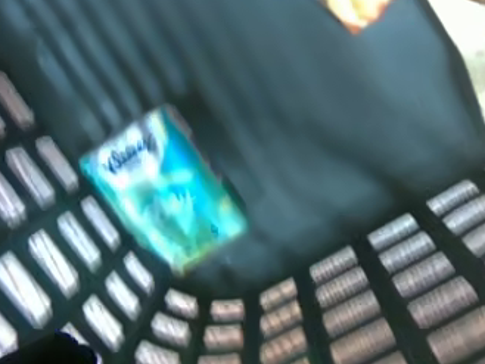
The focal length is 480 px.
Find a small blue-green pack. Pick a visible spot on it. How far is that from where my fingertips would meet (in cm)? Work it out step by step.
Where the fingertips would meet: at (311, 363), depth: about 9.5 cm
Small blue-green pack: at (148, 171), depth: about 23.2 cm
Ahead = object depth - fingertip depth = 23.2 - 9.5 = 13.7 cm
Right of the fingertips: about -8.1 cm
Down from the fingertips: about -4.5 cm
Straight-line distance = sqrt(ahead^2 + right^2 + down^2) = sqrt(13.7^2 + (-8.1)^2 + (-4.5)^2) = 16.5 cm
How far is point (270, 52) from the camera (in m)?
0.251
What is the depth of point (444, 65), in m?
0.254
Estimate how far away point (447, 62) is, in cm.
25.3
